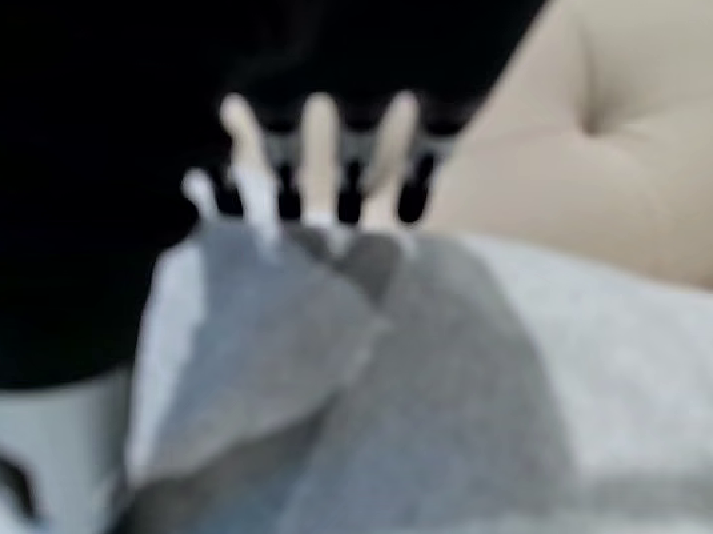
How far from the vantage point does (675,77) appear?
358mm

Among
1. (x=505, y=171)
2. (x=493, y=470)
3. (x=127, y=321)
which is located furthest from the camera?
(x=505, y=171)

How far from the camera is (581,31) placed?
356mm

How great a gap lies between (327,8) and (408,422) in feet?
0.299

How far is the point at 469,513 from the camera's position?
9.7cm

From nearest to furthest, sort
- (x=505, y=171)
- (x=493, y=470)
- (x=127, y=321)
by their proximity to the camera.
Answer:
(x=127, y=321) < (x=493, y=470) < (x=505, y=171)

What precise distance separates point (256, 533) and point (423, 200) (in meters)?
0.105

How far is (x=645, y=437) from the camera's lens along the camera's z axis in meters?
0.114

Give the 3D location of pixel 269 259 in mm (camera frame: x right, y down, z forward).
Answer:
(-27, -2, 128)

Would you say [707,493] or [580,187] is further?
[580,187]

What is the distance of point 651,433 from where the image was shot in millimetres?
115

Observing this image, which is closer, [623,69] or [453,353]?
[453,353]

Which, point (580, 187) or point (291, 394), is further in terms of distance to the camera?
point (580, 187)

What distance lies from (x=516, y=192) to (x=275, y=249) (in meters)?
0.236

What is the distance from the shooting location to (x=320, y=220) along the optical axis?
0.141 metres

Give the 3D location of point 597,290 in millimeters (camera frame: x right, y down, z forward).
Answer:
(77, 8, 140)

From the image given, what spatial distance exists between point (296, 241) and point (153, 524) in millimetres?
83

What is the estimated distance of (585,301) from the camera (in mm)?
137

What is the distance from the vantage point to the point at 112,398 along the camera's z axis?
6.3cm

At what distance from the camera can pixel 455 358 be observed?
120 millimetres

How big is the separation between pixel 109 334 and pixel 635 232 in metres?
0.365

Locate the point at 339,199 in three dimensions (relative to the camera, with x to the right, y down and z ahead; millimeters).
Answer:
(-6, -22, 141)

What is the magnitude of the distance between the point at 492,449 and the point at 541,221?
0.789 feet
